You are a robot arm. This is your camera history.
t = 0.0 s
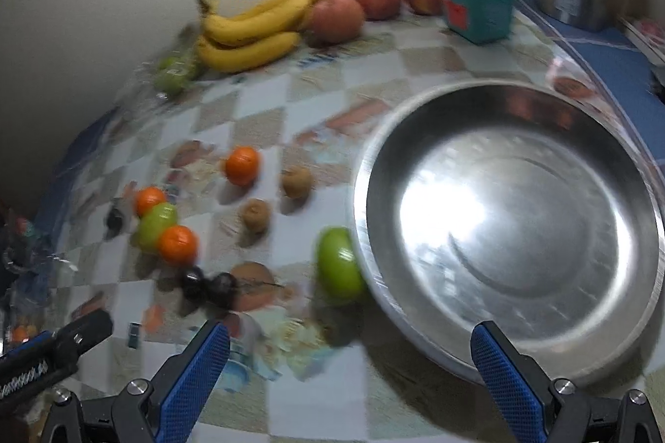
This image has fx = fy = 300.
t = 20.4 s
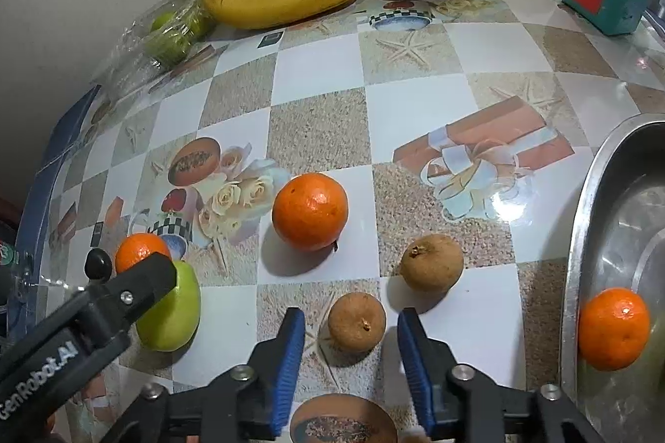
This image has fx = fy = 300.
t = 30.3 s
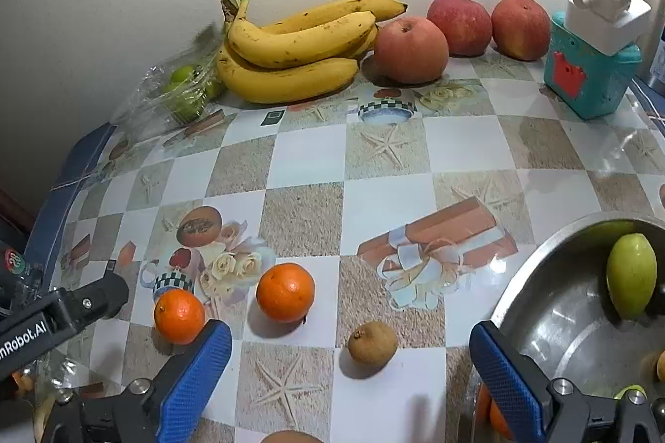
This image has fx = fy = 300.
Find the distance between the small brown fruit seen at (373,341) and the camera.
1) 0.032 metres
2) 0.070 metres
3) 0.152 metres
3
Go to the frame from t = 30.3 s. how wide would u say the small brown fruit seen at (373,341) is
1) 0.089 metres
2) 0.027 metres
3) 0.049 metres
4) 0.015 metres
2
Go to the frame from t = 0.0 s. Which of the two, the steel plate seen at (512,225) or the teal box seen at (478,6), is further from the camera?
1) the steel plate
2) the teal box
2
